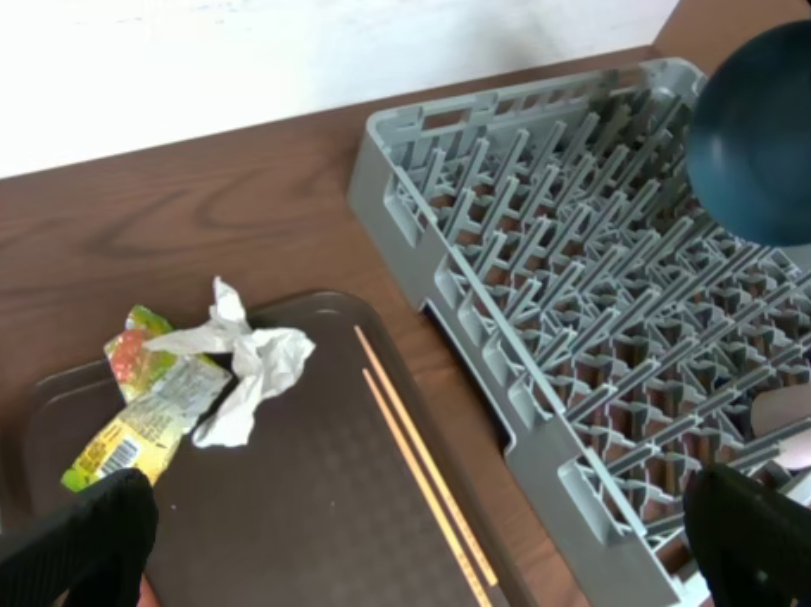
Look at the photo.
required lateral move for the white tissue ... Left.
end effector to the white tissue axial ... 28.1 cm.
